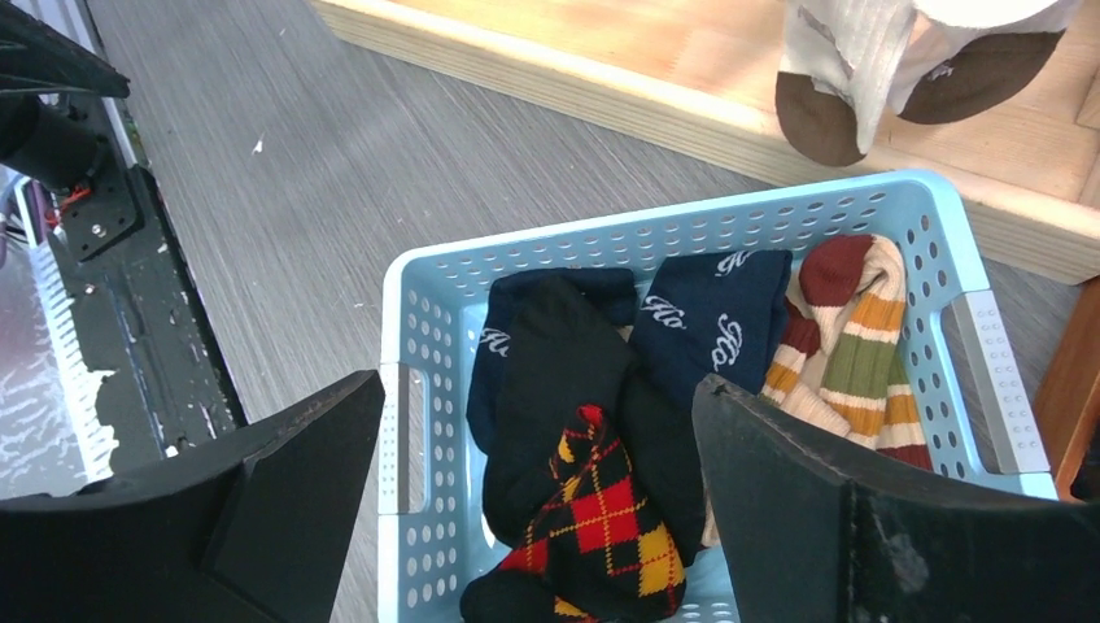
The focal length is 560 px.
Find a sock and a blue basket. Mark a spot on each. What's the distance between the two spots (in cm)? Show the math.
Sock: at (712, 314), depth ≈ 31.0 cm
Blue basket: at (437, 548), depth ≈ 31.2 cm
Gap across the image ≈ 20.1 cm
Depth gap = 31.2 - 31.0 = 0.2 cm
Distance = sqrt(gap across the image^2 + depth gap^2) = sqrt(20.1^2 + 0.2^2) = 20.1 cm
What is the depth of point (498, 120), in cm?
43.5
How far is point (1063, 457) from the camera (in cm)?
25.5
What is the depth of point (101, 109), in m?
0.535
